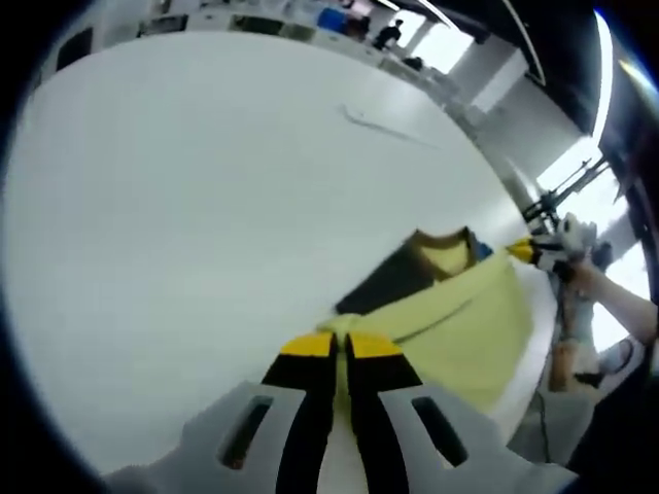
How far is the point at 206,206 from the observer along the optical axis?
0.141 metres

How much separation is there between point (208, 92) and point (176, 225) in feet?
0.706

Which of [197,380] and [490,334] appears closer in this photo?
[197,380]

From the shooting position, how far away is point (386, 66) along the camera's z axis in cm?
206.6

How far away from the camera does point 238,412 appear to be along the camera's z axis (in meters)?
0.045

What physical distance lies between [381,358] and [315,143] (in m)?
0.227

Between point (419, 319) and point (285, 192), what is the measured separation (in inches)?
5.94

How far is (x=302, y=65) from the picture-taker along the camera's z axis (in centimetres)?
37.8

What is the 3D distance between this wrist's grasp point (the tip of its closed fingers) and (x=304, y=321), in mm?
23

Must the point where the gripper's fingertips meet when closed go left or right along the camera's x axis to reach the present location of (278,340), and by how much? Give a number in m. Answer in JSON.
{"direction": "left", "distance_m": 0.035}

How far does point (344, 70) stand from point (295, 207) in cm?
55.0

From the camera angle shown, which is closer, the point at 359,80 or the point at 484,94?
the point at 359,80

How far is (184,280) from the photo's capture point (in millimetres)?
112

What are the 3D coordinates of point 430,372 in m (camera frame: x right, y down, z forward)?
(0.072, 0.102, 0.138)

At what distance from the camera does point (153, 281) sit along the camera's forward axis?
0.328 ft

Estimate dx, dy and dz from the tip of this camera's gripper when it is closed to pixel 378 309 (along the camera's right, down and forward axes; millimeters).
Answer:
(32, -1, 29)

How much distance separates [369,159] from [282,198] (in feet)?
0.474

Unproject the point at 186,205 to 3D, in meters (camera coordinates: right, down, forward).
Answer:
(-0.113, -0.027, 0.134)

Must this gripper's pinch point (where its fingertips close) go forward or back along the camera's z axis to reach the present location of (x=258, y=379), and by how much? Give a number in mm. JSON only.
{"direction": "back", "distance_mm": 20}

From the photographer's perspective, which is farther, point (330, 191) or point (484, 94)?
point (484, 94)

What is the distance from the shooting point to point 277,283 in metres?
0.141

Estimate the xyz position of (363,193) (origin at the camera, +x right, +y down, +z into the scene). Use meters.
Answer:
(0.027, -0.050, 0.226)

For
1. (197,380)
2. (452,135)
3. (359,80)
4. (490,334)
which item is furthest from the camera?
(452,135)

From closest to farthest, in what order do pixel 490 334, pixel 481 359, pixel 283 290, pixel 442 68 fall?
pixel 283 290 → pixel 481 359 → pixel 490 334 → pixel 442 68

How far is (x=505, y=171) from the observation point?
5.507ft

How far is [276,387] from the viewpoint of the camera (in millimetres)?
61
